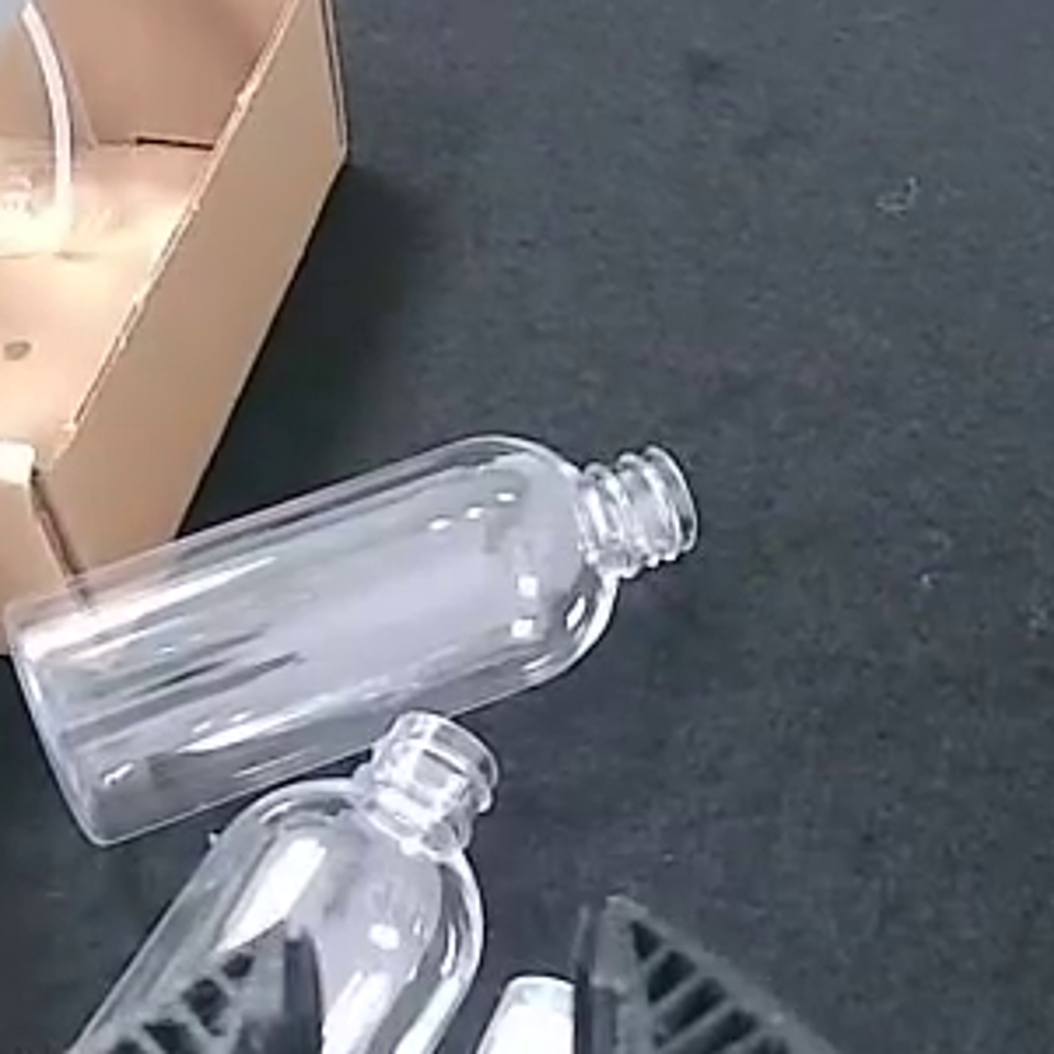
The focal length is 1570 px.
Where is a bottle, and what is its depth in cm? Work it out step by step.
Pixel: (341, 632)
Edge pixels: (40, 733), (690, 492)
Size in pixels = √((690 - 40)² + (733 - 492)²) = 693 px
Physical size ≈ 11.1 cm
Depth = focal length × physical size / size in pixels = 1570 × 11.1 / 693 = 25.1 cm
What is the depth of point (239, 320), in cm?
29.5
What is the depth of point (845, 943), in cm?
23.7
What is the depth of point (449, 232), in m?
0.33
